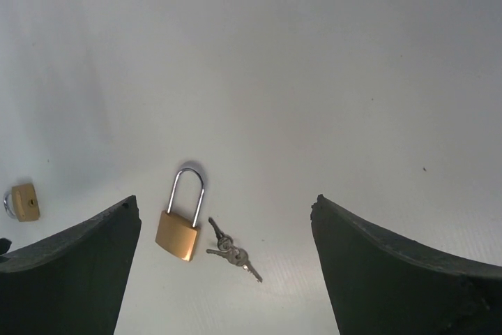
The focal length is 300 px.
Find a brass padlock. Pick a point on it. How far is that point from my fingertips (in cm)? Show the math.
Where the fingertips would meet: pixel (225, 201), depth ~ 14.9 cm
Brass padlock: pixel (24, 212), depth ~ 52.9 cm
Forward = object depth - fingertip depth = 52.9 - 14.9 = 38.0 cm
Right of the fingertips ~ -36.3 cm
Down from the fingertips ~ 6.3 cm
Straight-line distance = sqrt(forward**2 + right**2 + down**2) = sqrt(38.0**2 + (-36.3)**2 + 6.3**2) = 52.9 cm
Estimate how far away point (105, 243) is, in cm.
10.5
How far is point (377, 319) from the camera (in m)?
0.084
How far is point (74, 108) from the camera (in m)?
0.452
